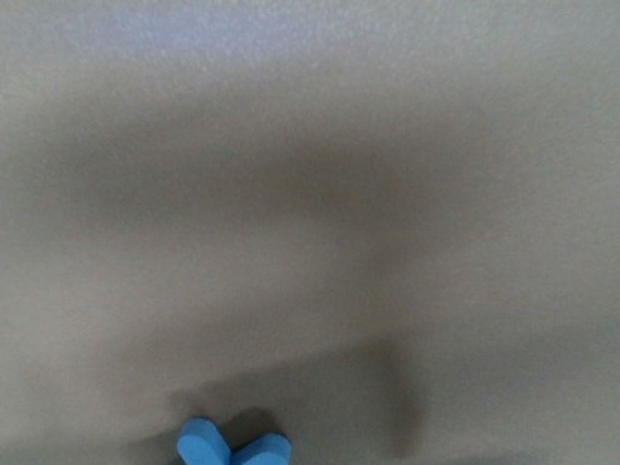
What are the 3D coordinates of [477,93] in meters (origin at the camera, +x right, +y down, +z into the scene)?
(0.035, -0.029, 0.124)

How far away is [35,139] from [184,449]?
83 millimetres

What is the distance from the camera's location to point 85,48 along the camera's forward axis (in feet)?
0.406

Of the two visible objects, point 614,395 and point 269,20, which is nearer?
point 269,20

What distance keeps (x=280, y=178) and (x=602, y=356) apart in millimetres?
90

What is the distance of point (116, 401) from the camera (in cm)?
14.9

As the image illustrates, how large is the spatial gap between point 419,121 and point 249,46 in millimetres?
39

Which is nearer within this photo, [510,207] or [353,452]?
[510,207]

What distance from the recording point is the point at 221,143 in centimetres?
12.9

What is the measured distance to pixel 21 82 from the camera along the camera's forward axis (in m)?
0.126

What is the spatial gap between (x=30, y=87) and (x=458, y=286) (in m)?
0.107

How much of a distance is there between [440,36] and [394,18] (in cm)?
1.0

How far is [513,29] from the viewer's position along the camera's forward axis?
12.1 centimetres

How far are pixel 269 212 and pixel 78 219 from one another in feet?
0.148

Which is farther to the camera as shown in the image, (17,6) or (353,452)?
(353,452)

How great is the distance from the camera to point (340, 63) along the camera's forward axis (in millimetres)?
123

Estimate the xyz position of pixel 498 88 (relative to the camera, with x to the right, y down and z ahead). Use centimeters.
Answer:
(3.9, -3.0, 12.4)

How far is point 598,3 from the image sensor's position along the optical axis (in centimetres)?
11.9

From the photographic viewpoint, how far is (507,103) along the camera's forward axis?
0.125 metres

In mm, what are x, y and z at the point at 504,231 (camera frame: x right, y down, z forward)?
(44, 0, 133)

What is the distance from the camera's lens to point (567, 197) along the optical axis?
131 millimetres
